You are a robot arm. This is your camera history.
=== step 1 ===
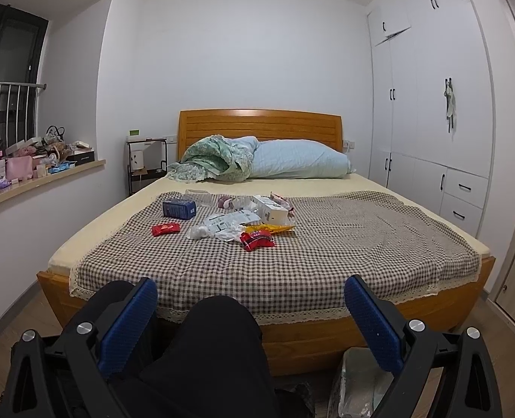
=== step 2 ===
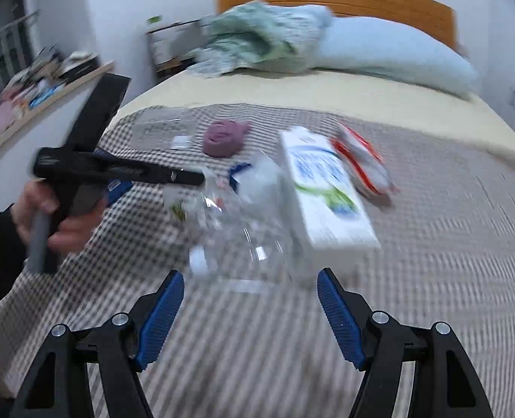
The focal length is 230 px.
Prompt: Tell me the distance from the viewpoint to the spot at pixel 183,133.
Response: approx. 45.9 cm

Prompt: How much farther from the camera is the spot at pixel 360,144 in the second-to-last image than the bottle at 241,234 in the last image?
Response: 216.7 cm

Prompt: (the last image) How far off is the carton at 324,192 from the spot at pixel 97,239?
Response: approx. 30.7 cm

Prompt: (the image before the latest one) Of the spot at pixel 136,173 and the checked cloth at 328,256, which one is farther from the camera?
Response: the spot at pixel 136,173

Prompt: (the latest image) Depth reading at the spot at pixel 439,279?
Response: approx. 20.4 cm

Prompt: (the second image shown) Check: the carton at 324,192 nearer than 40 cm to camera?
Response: yes

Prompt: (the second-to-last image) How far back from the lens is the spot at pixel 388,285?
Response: approx. 51.0 cm

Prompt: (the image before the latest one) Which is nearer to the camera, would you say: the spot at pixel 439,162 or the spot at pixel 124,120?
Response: the spot at pixel 439,162

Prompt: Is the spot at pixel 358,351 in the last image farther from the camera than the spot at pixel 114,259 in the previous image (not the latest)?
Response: no

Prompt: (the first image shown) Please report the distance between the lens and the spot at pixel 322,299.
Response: approx. 50.2 cm

